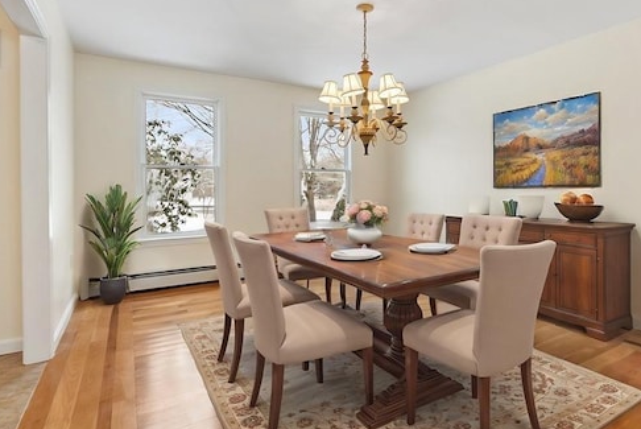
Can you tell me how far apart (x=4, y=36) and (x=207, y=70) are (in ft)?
6.85

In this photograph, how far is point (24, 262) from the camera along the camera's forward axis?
2814 millimetres

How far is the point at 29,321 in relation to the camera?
111 inches

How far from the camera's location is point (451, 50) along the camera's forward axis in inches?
148

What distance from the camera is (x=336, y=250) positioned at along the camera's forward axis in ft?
8.58

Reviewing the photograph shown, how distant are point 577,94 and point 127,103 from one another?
4.63 meters

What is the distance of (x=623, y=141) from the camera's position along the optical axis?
3.07 m

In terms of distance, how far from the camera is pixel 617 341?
2875 millimetres

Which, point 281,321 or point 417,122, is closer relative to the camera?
point 281,321

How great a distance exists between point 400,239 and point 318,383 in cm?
122

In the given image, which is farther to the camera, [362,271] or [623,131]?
[623,131]

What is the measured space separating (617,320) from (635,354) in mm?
420

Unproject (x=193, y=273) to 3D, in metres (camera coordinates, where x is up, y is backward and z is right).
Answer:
(-0.68, -4.81, -1.47)

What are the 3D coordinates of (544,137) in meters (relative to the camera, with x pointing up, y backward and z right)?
(0.76, -3.68, 2.24)

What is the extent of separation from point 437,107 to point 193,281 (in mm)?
3761

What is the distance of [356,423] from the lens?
2015 millimetres

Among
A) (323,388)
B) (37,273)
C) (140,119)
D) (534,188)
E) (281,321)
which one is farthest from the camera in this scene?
(140,119)

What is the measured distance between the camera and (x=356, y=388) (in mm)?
2356

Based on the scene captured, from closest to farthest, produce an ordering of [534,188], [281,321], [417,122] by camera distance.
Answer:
[281,321]
[534,188]
[417,122]

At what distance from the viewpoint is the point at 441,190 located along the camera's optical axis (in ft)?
16.4

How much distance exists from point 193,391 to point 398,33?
316 cm

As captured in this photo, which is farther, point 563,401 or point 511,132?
point 511,132

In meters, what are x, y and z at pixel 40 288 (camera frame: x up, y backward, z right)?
(-0.48, -2.85, -1.87)
